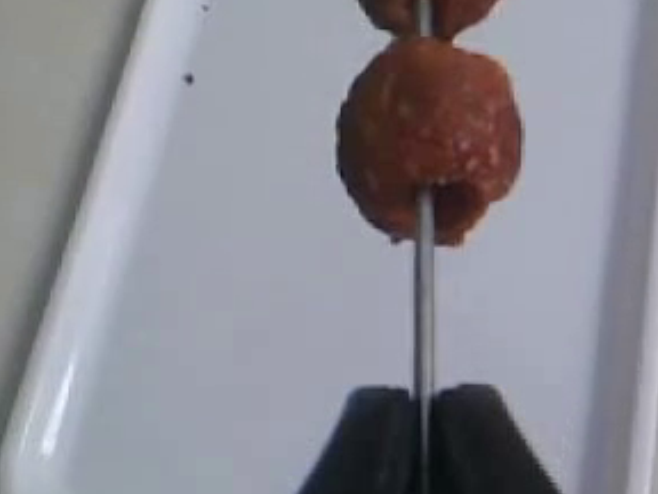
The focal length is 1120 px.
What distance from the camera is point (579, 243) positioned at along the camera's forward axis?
1.126ft

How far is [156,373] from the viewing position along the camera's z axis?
1.195ft

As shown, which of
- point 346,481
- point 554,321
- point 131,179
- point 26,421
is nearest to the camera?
point 346,481

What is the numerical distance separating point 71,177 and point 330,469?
0.318 m

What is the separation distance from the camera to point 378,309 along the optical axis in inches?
13.85

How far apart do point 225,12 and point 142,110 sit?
4.8 centimetres

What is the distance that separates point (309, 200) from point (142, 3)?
4.34 inches

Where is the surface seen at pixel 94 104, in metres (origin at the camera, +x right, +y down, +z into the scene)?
(-0.084, -0.052, 0.410)

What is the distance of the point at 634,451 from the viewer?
1.026 ft

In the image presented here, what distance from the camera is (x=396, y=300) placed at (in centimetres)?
35.2

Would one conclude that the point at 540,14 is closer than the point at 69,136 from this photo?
Yes

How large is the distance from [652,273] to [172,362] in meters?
0.151

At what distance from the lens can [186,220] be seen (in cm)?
38.2

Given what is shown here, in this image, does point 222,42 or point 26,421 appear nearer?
point 26,421

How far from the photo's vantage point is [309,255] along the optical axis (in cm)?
36.5

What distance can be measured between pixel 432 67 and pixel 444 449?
3.8 cm

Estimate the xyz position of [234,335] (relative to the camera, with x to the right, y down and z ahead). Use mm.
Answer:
(-30, 27, 362)

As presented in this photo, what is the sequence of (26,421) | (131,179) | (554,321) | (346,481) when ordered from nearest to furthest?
(346,481) → (554,321) → (26,421) → (131,179)

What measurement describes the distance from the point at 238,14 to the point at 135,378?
135 millimetres

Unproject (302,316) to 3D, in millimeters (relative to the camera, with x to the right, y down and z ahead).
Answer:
(-8, 22, 358)

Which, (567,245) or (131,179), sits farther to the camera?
(131,179)

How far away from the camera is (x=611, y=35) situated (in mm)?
366

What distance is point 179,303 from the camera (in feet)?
1.217
